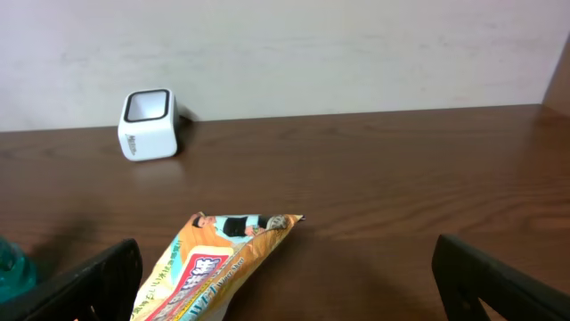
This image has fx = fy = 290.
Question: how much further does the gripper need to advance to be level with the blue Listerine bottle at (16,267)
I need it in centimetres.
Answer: approx. 12.2cm

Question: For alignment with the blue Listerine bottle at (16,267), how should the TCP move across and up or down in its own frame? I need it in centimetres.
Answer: 24.1cm to the left; 12.5cm down

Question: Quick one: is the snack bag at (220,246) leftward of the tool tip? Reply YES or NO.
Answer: YES

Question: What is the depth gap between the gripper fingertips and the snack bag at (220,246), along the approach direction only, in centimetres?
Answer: approx. 12.6cm

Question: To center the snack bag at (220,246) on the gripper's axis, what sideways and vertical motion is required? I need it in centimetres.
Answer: 5.5cm to the left; 10.3cm down

